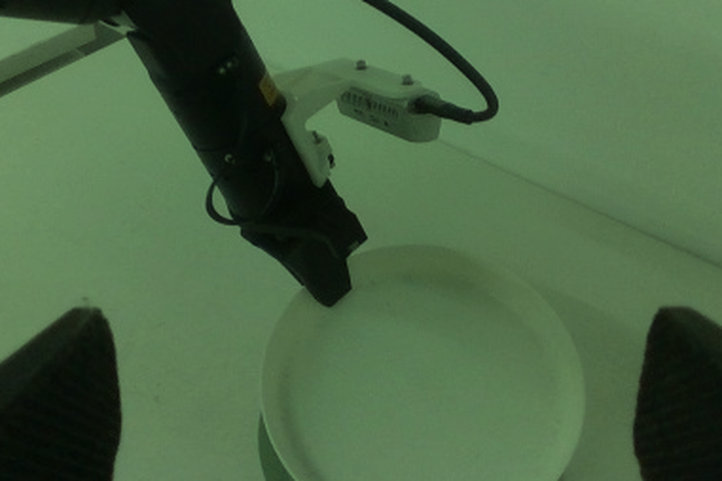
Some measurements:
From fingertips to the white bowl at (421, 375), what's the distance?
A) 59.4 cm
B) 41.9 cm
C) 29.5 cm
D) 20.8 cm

B

